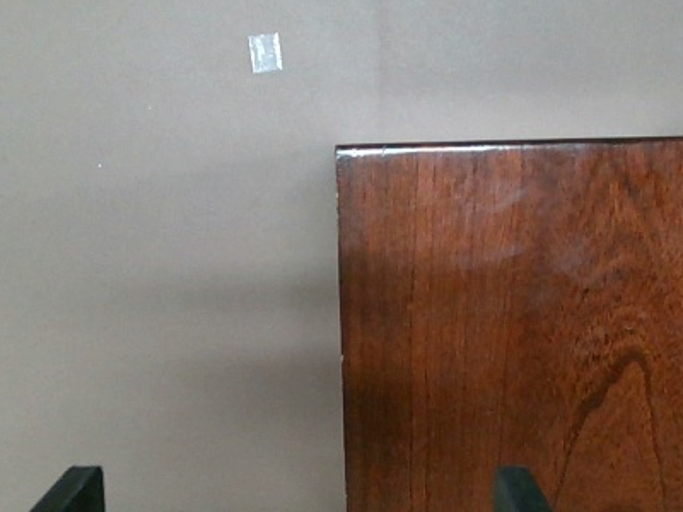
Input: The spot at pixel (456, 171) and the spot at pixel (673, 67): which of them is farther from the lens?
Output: spot at pixel (673, 67)
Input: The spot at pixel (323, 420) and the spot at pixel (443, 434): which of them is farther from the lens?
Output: spot at pixel (323, 420)
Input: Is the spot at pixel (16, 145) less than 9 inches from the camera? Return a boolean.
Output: False
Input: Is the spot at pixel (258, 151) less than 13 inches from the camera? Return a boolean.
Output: False
